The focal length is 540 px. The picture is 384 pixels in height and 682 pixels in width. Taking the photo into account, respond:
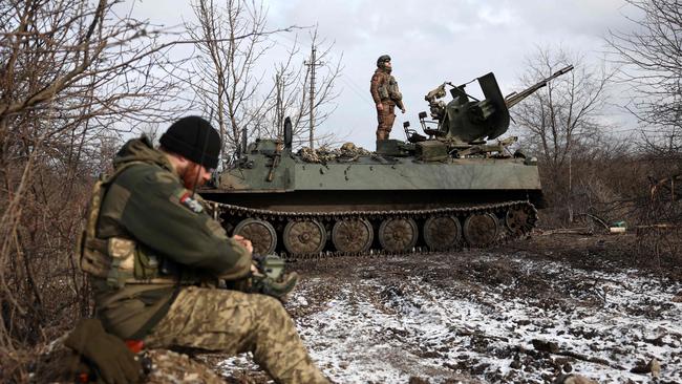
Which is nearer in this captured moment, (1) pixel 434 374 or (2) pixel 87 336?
(2) pixel 87 336

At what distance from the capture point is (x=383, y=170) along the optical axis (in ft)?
36.0

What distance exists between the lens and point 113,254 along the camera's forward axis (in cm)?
255

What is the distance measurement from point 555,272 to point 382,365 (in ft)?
15.0

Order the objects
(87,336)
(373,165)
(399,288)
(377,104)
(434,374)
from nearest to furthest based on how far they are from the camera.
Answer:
(87,336), (434,374), (399,288), (373,165), (377,104)

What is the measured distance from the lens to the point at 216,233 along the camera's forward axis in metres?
2.63

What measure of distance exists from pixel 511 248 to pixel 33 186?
933 cm

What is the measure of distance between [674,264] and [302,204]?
6431 millimetres

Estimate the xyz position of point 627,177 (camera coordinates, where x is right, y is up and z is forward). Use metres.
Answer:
(9.72, 0.48, 18.38)

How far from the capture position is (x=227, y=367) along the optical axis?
4.03 metres

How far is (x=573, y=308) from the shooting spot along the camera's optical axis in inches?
231

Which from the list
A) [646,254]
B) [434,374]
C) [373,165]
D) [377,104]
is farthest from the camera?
[377,104]

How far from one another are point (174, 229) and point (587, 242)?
1062 centimetres

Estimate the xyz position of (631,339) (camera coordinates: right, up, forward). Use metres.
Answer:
(2.51, -1.27, 4.69)

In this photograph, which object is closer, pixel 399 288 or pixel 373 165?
pixel 399 288

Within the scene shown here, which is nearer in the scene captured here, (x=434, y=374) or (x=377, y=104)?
(x=434, y=374)

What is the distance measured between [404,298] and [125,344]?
4.56 meters

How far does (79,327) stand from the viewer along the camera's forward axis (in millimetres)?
2453

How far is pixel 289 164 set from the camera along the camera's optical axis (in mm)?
10445

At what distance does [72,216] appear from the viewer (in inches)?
164

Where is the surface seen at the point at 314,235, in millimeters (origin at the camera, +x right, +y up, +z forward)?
(-525, -854, 10641)

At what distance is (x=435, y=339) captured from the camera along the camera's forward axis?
5.02 metres

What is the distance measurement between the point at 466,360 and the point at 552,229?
43.7 ft
